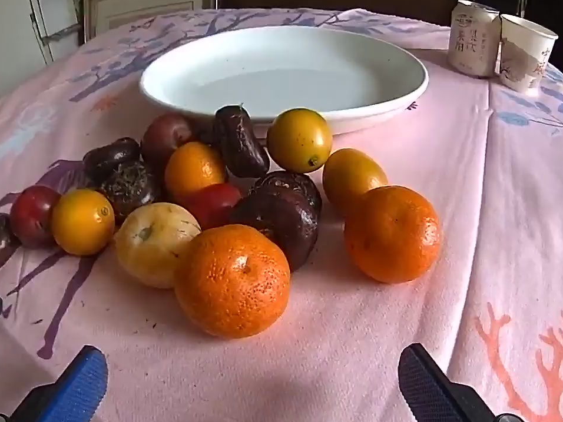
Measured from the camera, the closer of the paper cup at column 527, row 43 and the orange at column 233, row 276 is the orange.
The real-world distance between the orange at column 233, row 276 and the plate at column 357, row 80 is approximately 27cm.
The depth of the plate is 31cm.
